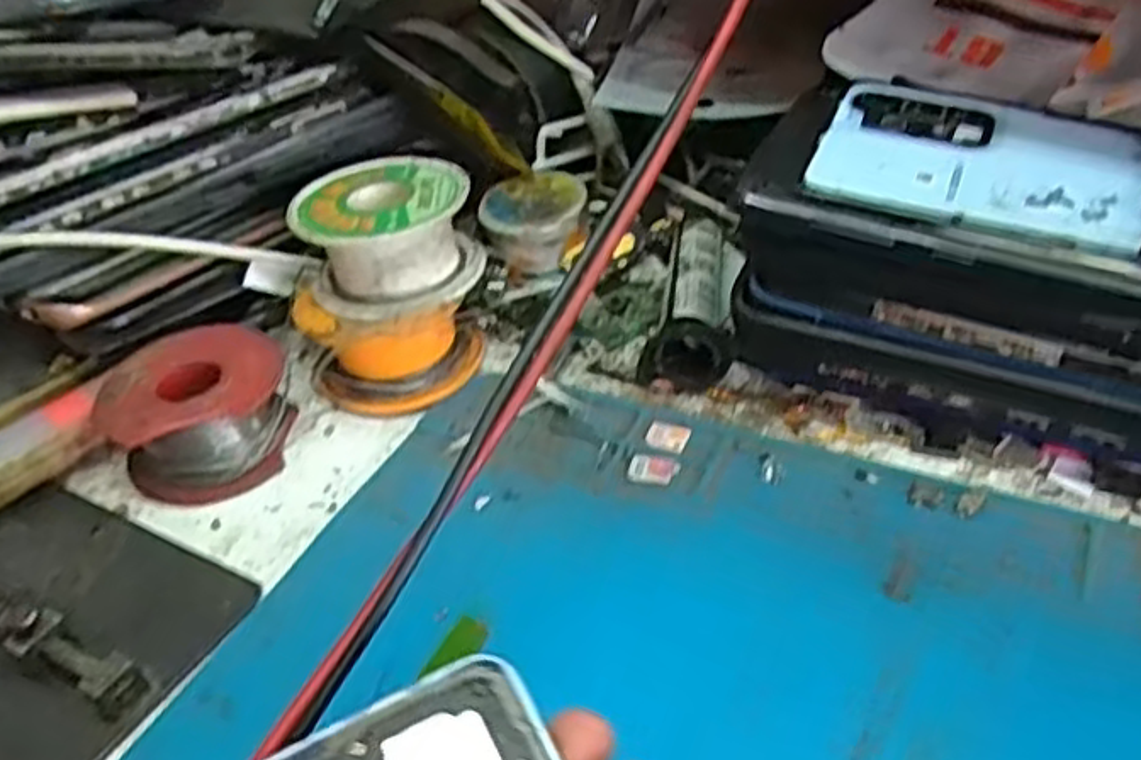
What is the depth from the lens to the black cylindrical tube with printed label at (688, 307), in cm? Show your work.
Edge pixels: (713, 221), (663, 391)
Physical size parallel to the image plane ≈ 5.9 cm
Size in pixels = √((713 − 663)² + (391 − 221)²) = 177 px
Focal length ≈ 990 px
Distance = focal length × physical size / size in pixels = 990 × 5.9 / 177 = 33.0 cm
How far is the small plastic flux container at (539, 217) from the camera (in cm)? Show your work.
Edge pixels: (477, 211), (583, 211)
Physical size parallel to the image plane ≈ 3.9 cm
Size in pixels = 583 − 477 = 106 px
Distance = focal length × physical size / size in pixels = 990 × 3.9 / 106 = 36.4 cm
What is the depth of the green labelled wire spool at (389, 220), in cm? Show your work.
Edge pixels: (287, 207), (463, 206)
Physical size parallel to the image plane ≈ 5.5 cm
Size in pixels = √((463 − 287)² + (207 − 206)²) = 176 px
Distance = focal length × physical size / size in pixels = 990 × 5.5 / 176 = 30.9 cm
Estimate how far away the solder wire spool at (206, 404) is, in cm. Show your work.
Edge pixels: (91, 414), (297, 414)
Physical size parallel to the image plane ≈ 6.2 cm
Size in pixels = 297 − 91 = 206 px
Distance = focal length × physical size / size in pixels = 990 × 6.2 / 206 = 29.8 cm
